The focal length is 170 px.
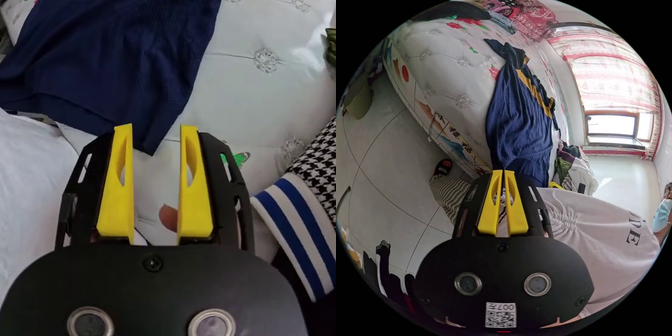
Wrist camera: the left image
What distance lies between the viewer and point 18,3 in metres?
0.293

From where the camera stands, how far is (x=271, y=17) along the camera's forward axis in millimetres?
177

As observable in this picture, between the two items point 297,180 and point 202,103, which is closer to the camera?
point 297,180

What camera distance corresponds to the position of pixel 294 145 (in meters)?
0.206

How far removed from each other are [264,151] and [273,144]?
1.6 cm

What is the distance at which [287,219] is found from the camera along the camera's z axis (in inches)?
6.36

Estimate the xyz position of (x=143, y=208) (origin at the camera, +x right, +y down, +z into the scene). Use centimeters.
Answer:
(-3.7, 6.4, 26.5)

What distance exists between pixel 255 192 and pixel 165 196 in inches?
5.01

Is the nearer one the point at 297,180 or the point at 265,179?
the point at 297,180

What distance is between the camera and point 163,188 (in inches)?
9.96

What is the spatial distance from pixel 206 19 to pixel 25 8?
681 millimetres

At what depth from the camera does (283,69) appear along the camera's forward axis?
19.1cm

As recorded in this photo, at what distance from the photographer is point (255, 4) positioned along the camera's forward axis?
17.7cm

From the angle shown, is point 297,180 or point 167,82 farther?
point 167,82

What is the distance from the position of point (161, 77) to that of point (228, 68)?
99 mm

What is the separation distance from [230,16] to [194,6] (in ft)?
0.197

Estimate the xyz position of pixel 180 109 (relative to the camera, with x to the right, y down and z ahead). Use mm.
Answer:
(19, -80, 227)

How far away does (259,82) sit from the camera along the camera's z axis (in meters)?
0.203

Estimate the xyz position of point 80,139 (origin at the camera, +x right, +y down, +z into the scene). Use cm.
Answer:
(-15.3, -4.4, 26.9)

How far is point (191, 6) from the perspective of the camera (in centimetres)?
19.2

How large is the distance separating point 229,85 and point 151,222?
9.11 inches
